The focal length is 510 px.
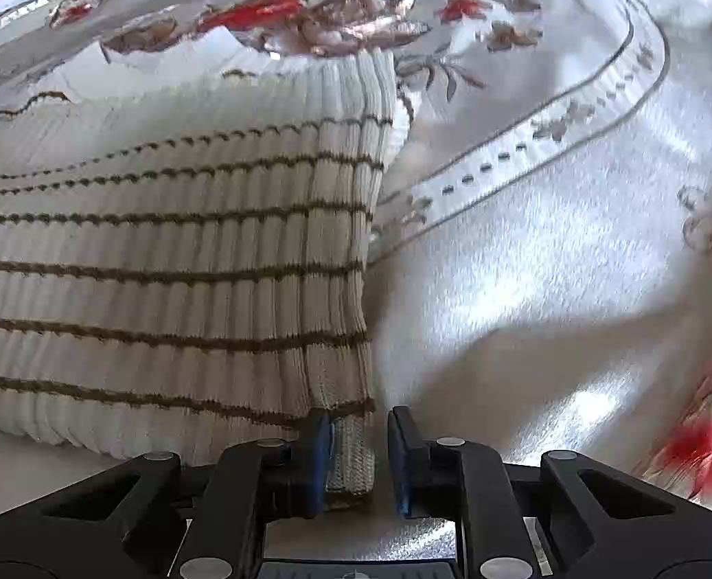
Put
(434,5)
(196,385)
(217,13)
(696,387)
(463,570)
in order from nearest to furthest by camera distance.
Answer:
(463,570) → (696,387) → (196,385) → (434,5) → (217,13)

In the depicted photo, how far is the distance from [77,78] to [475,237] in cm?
32.6

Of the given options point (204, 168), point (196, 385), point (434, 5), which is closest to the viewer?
point (196, 385)

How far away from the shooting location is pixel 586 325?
0.176 meters

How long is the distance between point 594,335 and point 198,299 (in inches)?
5.99

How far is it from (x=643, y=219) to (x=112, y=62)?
0.365m

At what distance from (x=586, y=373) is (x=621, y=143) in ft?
0.418

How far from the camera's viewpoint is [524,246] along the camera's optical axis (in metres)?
0.201

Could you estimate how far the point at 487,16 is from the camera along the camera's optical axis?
303 mm

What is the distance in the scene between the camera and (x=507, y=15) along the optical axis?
11.88 inches

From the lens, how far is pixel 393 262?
0.687ft

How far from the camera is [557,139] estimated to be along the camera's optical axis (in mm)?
226

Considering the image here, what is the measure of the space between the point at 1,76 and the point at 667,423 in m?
0.692

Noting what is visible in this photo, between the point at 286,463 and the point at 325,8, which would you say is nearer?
the point at 286,463

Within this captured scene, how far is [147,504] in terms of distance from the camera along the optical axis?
6.9cm

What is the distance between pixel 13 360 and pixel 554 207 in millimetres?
247

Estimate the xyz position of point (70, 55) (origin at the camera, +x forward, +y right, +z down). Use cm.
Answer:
(40.6, -27.8, -22.9)

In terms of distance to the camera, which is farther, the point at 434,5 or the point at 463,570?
the point at 434,5

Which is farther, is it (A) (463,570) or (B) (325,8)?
(B) (325,8)

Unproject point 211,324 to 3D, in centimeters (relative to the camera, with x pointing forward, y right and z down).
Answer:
(19.1, -5.5, 1.3)

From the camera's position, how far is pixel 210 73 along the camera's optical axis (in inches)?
12.02

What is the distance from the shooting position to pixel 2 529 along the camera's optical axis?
0.182 ft

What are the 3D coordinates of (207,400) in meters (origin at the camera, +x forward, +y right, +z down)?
(0.171, -0.052, 0.038)
